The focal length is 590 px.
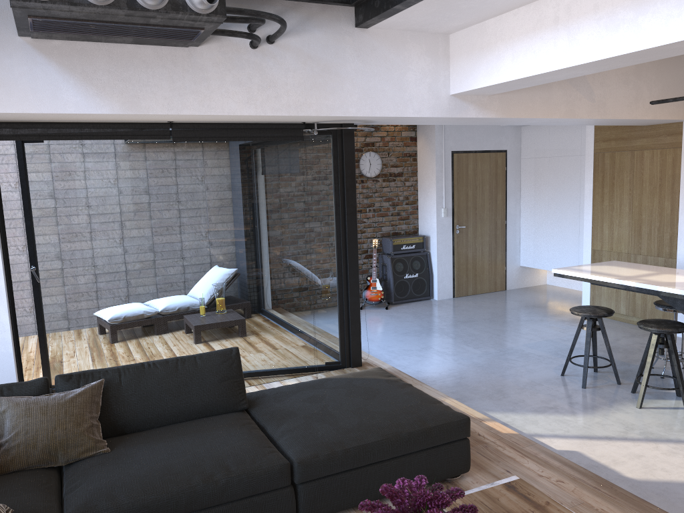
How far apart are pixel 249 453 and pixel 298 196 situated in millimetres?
2542

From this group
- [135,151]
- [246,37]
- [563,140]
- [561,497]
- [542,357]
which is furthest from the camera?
[563,140]

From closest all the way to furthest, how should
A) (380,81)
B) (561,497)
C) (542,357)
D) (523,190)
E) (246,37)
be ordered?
1. (561,497)
2. (246,37)
3. (380,81)
4. (542,357)
5. (523,190)

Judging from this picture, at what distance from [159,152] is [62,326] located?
5.21ft

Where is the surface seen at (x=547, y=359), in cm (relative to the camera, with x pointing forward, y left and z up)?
(574, -199, -91)

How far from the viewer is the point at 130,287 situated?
15.6ft

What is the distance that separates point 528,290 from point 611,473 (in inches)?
225

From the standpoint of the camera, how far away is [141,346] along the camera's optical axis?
15.8ft

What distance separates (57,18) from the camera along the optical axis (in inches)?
117

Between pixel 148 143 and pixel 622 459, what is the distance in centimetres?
402

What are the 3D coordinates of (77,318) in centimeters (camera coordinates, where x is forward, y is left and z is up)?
(471, 210, -42)

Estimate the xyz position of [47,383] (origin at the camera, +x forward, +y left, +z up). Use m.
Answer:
(2.94, 1.46, -0.59)

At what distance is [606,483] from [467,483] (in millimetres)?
811

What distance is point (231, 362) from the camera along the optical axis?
3.31 meters

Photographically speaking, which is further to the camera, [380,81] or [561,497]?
[380,81]

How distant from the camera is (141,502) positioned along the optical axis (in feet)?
8.01

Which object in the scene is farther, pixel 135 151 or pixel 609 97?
pixel 609 97

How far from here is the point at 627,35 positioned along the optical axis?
3.16 metres

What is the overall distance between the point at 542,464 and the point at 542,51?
248 centimetres

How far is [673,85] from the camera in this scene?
223 inches

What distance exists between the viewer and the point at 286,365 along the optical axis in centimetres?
503

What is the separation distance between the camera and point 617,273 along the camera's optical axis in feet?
16.8

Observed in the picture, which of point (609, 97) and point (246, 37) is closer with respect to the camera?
point (246, 37)
